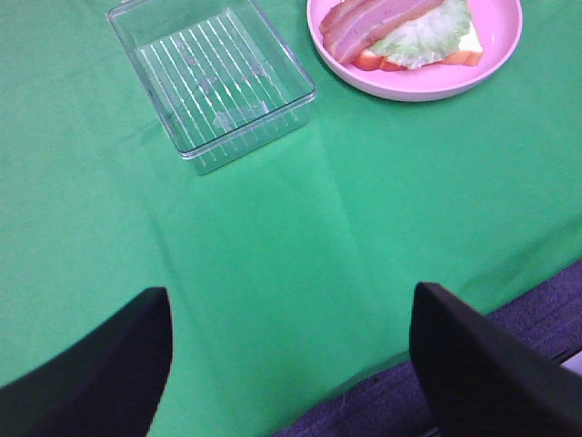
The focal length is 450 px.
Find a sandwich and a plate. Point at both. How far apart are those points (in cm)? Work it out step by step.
Sandwich: pixel (388, 35), depth: about 43.7 cm
Plate: pixel (497, 18), depth: about 46.1 cm
Offset in the image plane: about 11.9 cm
Depth offset = 46.1 - 43.7 = 2.4 cm
Straight-line distance = sqrt(offset in the image plane^2 + depth offset^2) = sqrt(11.9^2 + 2.4^2) = 12.1 cm
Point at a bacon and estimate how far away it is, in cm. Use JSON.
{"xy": [368, 22], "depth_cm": 44.0}
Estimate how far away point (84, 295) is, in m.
0.37
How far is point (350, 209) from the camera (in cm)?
39.6
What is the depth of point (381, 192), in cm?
40.2
